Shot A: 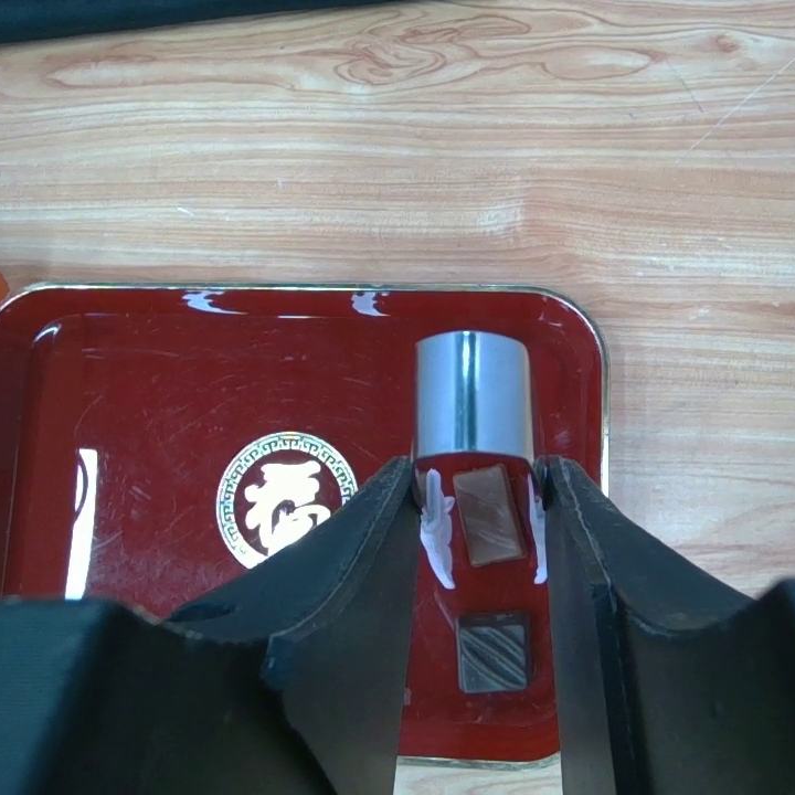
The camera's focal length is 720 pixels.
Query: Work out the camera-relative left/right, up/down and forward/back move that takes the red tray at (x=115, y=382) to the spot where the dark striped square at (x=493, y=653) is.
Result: right: 150 millimetres, down: 96 millimetres and back: 31 millimetres
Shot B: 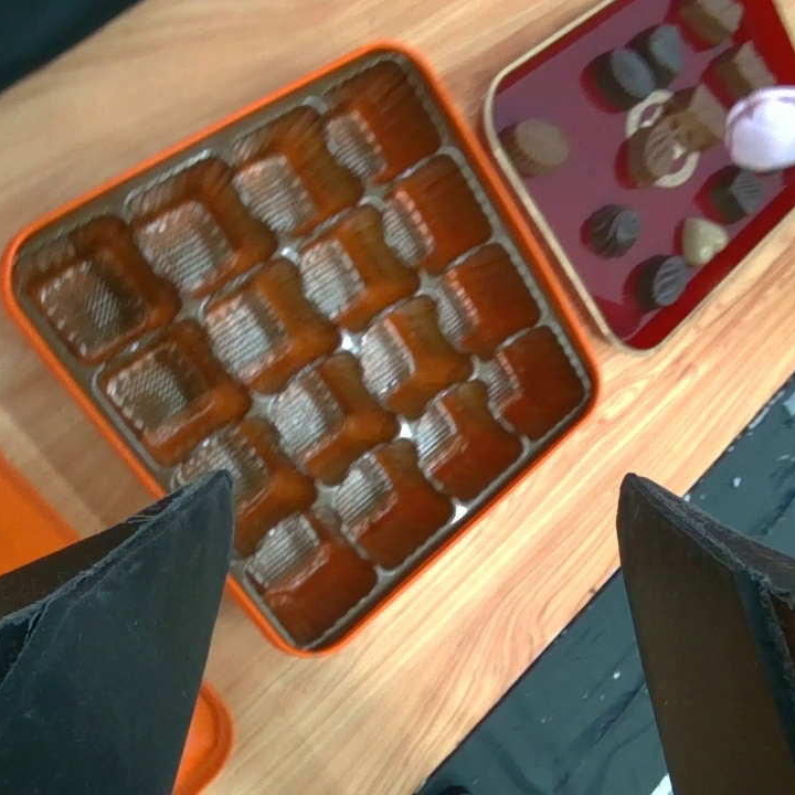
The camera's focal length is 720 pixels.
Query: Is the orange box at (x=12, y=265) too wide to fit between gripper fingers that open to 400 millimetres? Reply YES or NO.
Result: NO
